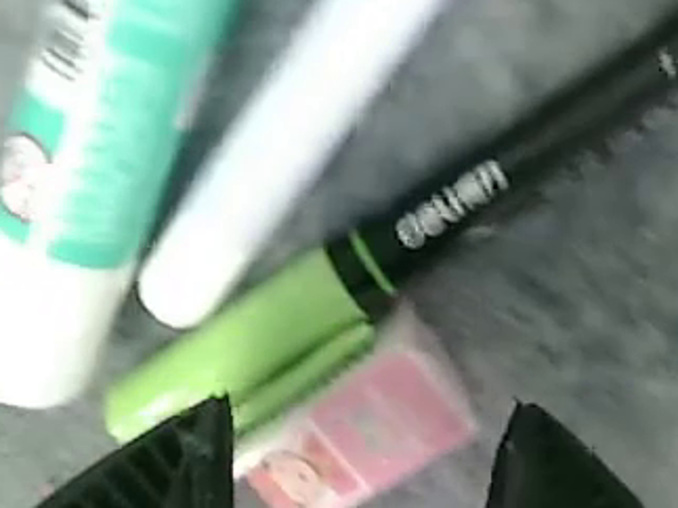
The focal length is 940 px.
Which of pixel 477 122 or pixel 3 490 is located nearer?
pixel 477 122

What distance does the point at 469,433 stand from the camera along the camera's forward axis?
13.9cm

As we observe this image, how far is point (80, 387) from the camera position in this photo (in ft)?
0.442

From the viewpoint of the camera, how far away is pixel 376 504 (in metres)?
0.153

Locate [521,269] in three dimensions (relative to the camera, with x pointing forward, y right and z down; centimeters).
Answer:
(13.9, 2.7, 0.2)

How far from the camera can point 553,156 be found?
128mm

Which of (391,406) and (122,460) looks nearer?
(122,460)

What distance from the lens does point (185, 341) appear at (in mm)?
139

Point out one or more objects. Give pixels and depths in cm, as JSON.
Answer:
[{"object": "black-and-green pen", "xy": [563, 137], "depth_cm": 12.7}, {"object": "pink eraser", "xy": [332, 456], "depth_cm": 13.7}, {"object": "green-and-white glue stick", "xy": [133, 49], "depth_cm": 11.0}, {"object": "white pen", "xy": [355, 28], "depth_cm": 11.9}]

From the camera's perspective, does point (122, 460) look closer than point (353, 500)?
Yes

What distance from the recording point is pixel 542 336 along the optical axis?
0.468 feet

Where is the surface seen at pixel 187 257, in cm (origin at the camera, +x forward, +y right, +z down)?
(13.0, -2.1, 0.0)

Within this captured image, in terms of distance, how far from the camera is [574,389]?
0.479 ft

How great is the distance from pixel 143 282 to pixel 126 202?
18mm

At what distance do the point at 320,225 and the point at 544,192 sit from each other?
3.2cm

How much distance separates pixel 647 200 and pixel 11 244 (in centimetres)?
8.7

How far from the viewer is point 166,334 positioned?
0.143 m

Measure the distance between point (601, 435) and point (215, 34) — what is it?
0.280ft
